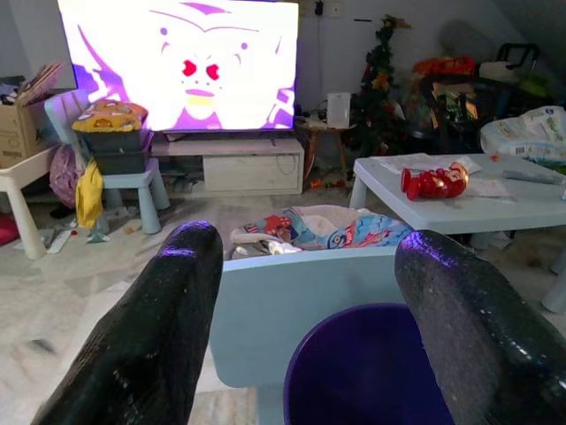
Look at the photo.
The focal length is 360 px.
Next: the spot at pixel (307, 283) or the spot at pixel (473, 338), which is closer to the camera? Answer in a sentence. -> Checking the spot at pixel (307, 283) against the spot at pixel (473, 338), the one with less depth is the spot at pixel (473, 338).
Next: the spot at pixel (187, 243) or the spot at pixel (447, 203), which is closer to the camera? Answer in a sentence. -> Checking the spot at pixel (187, 243) against the spot at pixel (447, 203), the one with less depth is the spot at pixel (187, 243).
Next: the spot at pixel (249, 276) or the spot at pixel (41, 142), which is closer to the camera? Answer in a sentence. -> Checking the spot at pixel (249, 276) against the spot at pixel (41, 142), the one with less depth is the spot at pixel (249, 276).
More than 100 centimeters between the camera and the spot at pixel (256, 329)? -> no
